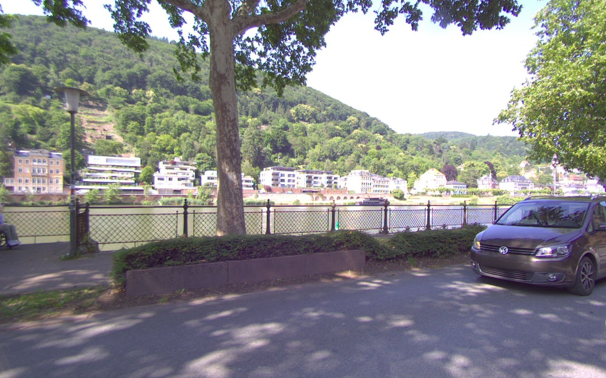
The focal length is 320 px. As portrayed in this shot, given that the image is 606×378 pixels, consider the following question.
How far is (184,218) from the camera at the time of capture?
914 cm

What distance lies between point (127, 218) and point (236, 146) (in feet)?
11.8

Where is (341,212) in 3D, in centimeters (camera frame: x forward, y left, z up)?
(1175, -141, -83)

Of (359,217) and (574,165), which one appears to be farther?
(574,165)

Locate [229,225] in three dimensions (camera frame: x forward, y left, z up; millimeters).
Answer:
(7421, 1687, -811)

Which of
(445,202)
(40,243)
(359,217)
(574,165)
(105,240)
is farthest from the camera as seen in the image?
(574,165)

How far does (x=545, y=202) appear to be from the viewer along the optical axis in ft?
22.2

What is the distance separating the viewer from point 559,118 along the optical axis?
994 inches

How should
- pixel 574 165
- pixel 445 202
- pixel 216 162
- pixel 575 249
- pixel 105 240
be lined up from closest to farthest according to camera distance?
1. pixel 575 249
2. pixel 216 162
3. pixel 105 240
4. pixel 445 202
5. pixel 574 165

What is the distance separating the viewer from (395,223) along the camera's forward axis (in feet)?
43.4

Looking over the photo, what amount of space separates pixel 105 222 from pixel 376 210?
889 centimetres

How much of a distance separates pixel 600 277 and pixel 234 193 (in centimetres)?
763

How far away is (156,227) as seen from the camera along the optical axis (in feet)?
28.9

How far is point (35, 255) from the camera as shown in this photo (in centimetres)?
736

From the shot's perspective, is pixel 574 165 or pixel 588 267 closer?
pixel 588 267

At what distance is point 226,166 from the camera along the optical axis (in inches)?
293

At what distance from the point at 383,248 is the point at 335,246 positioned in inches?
47.2

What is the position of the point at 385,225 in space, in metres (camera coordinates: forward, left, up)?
(12.67, -3.24, -1.40)

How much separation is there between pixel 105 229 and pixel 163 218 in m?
1.38

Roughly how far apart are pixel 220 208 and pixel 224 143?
4.68 ft

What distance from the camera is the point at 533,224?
19.4 ft

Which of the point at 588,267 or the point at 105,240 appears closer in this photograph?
the point at 588,267

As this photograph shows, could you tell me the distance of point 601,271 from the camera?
17.9 ft
